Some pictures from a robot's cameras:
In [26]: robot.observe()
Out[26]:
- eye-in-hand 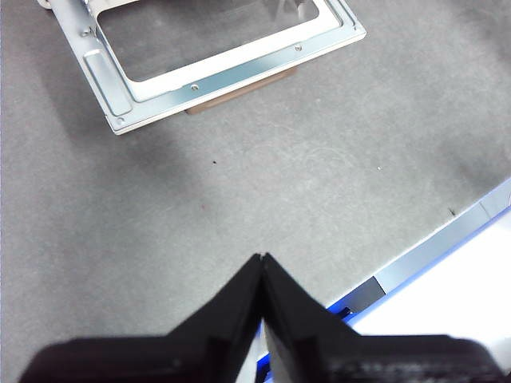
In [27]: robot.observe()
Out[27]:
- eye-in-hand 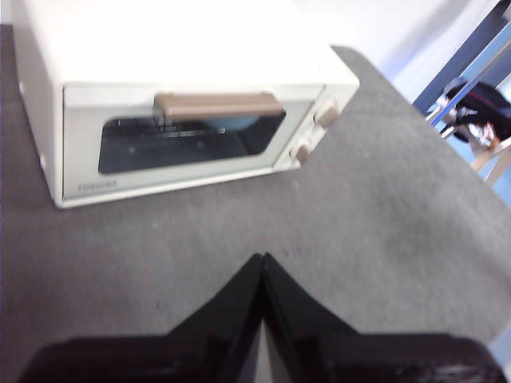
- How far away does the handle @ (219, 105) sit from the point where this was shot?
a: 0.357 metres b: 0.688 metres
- a
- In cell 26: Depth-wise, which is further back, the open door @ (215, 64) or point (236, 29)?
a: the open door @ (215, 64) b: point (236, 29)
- b
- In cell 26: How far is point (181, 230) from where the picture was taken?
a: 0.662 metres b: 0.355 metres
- b
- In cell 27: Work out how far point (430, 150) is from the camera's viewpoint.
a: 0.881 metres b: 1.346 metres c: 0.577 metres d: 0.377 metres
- a
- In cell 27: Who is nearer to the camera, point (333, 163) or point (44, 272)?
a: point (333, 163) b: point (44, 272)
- b
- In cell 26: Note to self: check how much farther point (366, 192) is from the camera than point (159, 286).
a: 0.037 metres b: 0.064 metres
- b
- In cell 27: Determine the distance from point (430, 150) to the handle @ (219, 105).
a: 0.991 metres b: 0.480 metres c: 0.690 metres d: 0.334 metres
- c
